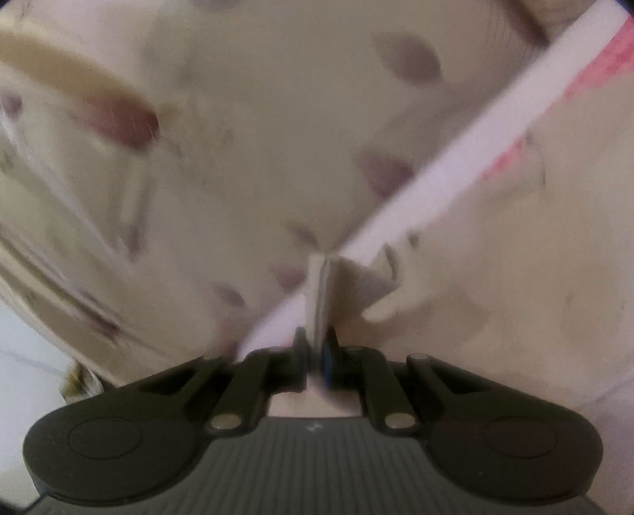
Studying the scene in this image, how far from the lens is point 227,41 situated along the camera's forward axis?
25.3cm

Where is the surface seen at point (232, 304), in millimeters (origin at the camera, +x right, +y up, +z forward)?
(-178, -83, 601)

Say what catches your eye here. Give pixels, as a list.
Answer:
- sock [348,284]

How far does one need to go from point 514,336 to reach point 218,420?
181mm

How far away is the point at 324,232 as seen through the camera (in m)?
0.428

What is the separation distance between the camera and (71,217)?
17.37 inches

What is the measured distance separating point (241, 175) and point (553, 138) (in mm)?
365

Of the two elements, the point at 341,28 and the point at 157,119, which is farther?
the point at 157,119

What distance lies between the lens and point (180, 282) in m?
0.557

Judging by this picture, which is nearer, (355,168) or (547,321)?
(547,321)

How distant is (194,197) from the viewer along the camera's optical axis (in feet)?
1.376

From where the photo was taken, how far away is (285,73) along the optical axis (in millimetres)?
283

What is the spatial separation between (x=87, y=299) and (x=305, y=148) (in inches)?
24.40

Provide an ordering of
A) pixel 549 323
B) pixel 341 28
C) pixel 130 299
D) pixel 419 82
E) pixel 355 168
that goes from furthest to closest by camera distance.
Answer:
pixel 130 299, pixel 355 168, pixel 419 82, pixel 341 28, pixel 549 323

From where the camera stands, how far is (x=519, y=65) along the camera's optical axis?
0.733ft

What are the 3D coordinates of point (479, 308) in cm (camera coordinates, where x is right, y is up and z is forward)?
(12.0, -3.2, 19.3)

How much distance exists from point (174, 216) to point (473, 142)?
0.455m

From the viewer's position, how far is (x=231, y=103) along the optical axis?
0.307 m
